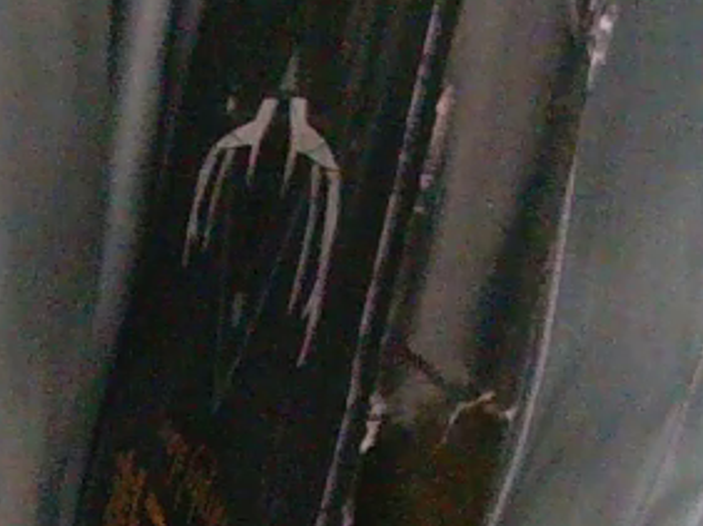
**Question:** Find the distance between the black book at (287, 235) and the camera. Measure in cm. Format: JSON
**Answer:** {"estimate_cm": 9.3}

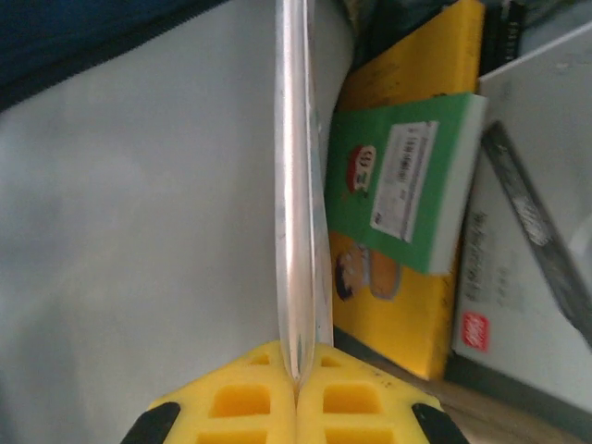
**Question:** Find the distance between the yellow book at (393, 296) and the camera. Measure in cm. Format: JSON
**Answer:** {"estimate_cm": 21.4}

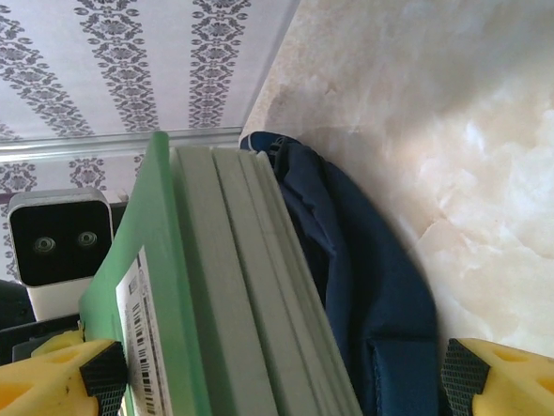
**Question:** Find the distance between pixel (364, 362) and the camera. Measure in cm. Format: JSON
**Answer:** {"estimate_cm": 23.2}

